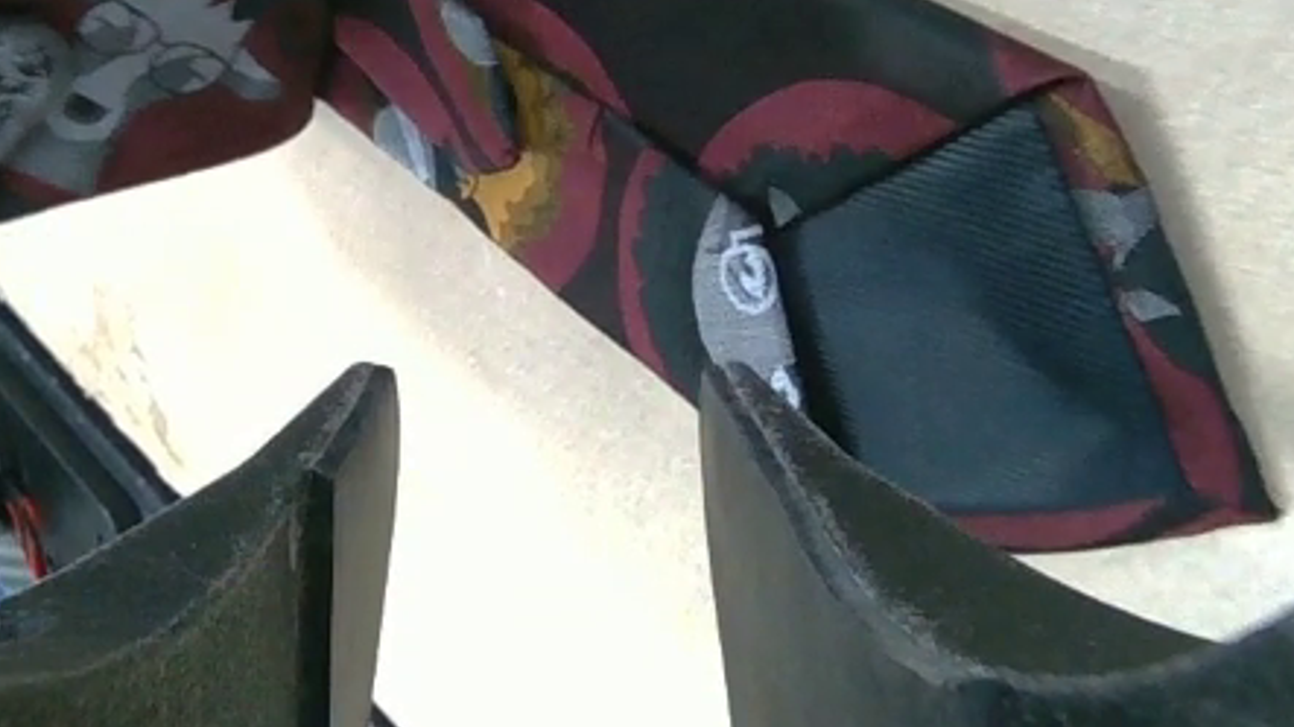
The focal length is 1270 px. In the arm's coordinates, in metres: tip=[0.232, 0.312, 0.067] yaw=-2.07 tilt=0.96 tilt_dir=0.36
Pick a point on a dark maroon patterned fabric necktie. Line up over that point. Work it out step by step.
Dark maroon patterned fabric necktie: at (816, 185)
Where the gripper would land: (811, 283)
Offset right in the picture ≈ 0.000 m
Offset up in the picture ≈ 0.015 m
Picture right, in the arm's axes = (cos(yaw), sin(yaw)) = (cos(-2.07), sin(-2.07)) = (-0.479, -0.878)
Picture up, in the arm's axes = (-sin(yaw), cos(yaw)) = (0.878, -0.479)
Move = offset right × picture right + offset up × picture up = 0.000 × (-0.479, -0.878) + 0.015 × (0.878, -0.479) = (0.013, -0.007) m
Goal = tip + move = (0.232, 0.312) + (0.013, -0.007) = (0.245, 0.305) m
Length of the move = √(0.013² + (-0.007)²) = 0.015 m
Already lined up (within 0.02 m)? 0.015 < 0.02, so yes
